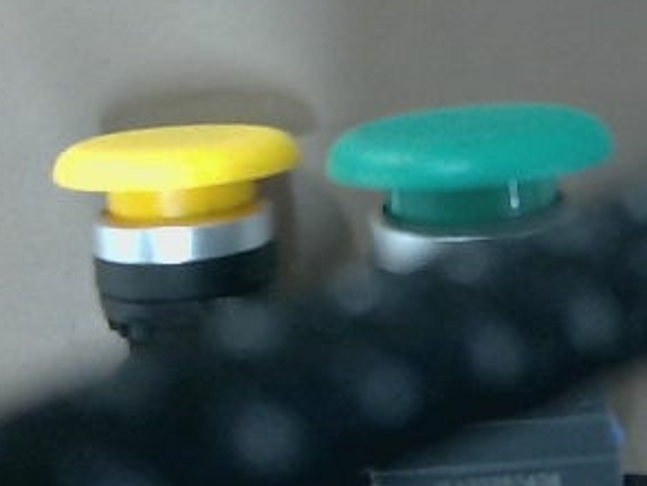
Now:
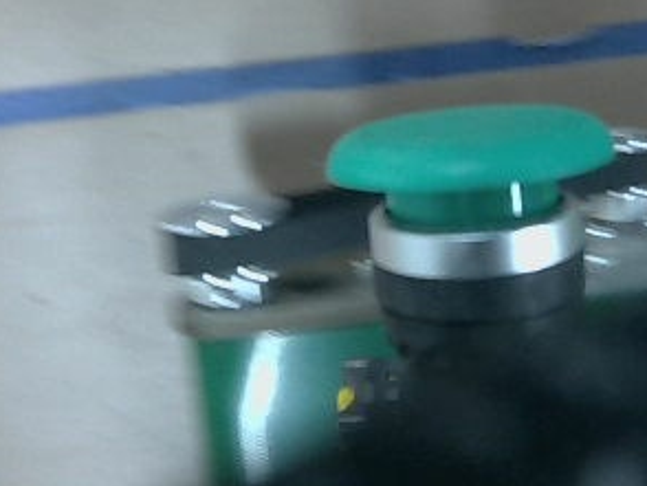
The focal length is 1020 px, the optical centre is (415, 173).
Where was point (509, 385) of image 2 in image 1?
moved
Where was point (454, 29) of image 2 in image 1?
out of view
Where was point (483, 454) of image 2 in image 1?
moved
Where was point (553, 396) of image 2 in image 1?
moved
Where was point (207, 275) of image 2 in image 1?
out of view
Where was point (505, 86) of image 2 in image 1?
out of view
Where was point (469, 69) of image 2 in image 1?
out of view
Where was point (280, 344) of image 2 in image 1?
out of view
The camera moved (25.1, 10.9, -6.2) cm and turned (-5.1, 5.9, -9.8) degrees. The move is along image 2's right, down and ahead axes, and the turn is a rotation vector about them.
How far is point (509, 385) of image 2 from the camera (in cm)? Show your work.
In image 1: it moved, so can't triangulate
Depth ≈ 12.9 cm
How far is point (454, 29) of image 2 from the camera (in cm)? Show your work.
In image 1: out of view, so can't triangulate
Depth ≈ 29.1 cm
